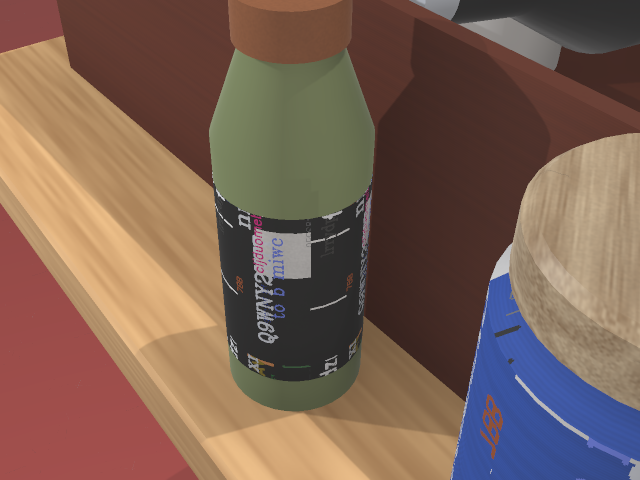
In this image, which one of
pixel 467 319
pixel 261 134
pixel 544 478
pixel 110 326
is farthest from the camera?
pixel 110 326

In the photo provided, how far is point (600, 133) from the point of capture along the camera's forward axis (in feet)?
0.597

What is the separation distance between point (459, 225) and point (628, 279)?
4.75 inches

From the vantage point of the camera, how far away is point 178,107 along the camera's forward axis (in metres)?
0.349

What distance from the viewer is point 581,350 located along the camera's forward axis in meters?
0.114

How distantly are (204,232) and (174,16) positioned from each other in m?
0.085

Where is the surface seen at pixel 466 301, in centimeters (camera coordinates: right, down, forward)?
(4.4, 1.8, 24.6)

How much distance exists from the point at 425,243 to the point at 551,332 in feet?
0.433

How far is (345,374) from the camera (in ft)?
0.868

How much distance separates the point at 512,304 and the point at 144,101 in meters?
0.277

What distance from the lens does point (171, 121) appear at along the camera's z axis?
361 millimetres

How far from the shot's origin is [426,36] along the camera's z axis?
0.213 metres

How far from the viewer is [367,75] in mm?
239

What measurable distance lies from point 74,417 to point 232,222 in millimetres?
1166

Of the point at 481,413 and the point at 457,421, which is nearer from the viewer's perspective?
the point at 481,413

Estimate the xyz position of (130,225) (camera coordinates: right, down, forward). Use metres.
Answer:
(-0.077, -0.006, 0.336)

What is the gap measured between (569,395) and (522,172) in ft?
0.312

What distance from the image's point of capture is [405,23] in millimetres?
217

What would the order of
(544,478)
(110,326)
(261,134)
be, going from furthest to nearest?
(110,326) > (261,134) > (544,478)

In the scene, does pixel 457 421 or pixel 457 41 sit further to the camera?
pixel 457 421

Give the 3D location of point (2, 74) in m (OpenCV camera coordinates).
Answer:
(-0.165, -0.086, 0.428)

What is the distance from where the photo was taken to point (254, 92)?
200 mm
